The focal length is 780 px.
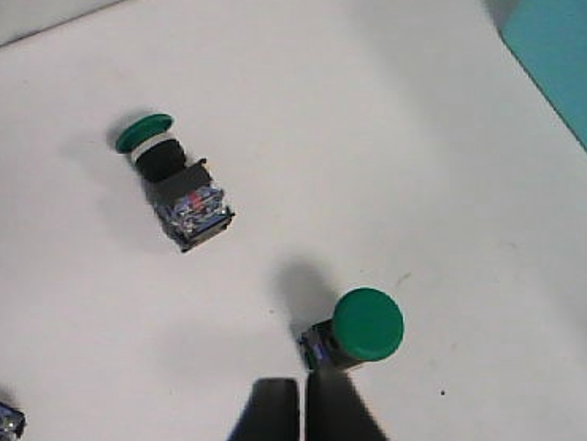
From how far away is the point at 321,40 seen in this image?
1.811 feet

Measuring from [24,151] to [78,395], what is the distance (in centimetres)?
15.1

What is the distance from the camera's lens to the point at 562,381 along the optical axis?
1.625ft

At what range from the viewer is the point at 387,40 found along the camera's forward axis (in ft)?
1.850

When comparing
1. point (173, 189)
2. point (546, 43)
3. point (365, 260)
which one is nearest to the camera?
point (173, 189)

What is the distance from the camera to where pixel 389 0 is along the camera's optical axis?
57.7 centimetres

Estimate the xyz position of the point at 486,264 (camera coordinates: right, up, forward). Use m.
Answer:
(0.128, -0.029, 0.514)

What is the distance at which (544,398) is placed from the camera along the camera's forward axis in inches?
19.25

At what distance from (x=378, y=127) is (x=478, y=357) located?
0.553 ft

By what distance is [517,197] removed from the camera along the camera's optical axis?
538mm

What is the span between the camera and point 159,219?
47.7 centimetres

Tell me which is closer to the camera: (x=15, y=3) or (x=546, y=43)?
(x=15, y=3)

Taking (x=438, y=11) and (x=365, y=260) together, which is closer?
(x=365, y=260)

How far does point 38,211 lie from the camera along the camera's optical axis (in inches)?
18.30

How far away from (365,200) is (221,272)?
109mm

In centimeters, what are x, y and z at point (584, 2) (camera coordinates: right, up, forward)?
(18.6, 13.9, 49.2)

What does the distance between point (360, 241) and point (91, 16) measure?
230 mm

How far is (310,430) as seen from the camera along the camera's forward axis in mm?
108

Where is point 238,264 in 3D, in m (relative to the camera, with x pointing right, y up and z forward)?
(-0.034, -0.027, 0.479)

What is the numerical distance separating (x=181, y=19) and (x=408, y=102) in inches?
6.56

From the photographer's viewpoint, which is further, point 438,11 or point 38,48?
point 438,11

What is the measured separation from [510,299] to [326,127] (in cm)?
16.8

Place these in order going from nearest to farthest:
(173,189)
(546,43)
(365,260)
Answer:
(173,189)
(365,260)
(546,43)
